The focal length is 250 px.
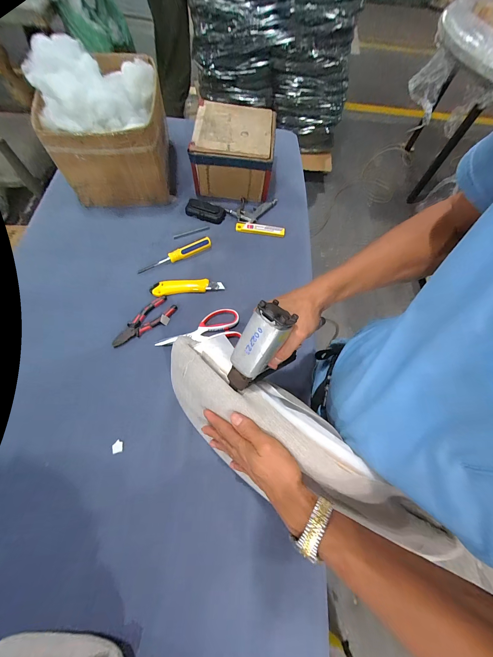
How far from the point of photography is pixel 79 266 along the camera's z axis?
624 millimetres

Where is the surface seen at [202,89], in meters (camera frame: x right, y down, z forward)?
(-0.297, -1.613, 1.698)

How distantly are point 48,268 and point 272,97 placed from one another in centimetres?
173.3

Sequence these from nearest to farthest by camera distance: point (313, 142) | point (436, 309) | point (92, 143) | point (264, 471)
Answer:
1. point (436, 309)
2. point (264, 471)
3. point (92, 143)
4. point (313, 142)

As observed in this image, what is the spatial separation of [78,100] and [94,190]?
180 mm

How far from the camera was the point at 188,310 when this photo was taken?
1.935 feet

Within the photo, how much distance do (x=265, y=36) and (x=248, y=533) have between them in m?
2.07

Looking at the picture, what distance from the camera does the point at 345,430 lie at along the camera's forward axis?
1.105 ft

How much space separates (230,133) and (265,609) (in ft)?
3.27

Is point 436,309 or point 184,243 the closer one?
point 436,309

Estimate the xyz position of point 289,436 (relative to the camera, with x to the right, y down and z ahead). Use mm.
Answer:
(52, 131, 304)

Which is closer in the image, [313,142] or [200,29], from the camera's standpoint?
[200,29]

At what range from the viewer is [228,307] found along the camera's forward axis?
24.12 inches

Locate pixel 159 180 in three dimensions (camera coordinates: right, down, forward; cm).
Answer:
(-22.6, -38.5, 65.5)

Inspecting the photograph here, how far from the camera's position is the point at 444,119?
1.91m

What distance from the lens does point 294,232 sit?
722 millimetres

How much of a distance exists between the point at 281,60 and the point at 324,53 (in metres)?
0.23

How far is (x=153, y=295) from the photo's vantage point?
598 mm

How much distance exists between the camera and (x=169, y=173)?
68.5cm

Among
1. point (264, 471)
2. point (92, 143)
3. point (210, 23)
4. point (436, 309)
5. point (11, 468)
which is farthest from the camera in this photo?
point (210, 23)

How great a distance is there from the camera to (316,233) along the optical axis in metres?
1.69

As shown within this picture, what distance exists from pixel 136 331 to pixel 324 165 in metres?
1.96

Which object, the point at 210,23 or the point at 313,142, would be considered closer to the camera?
the point at 210,23
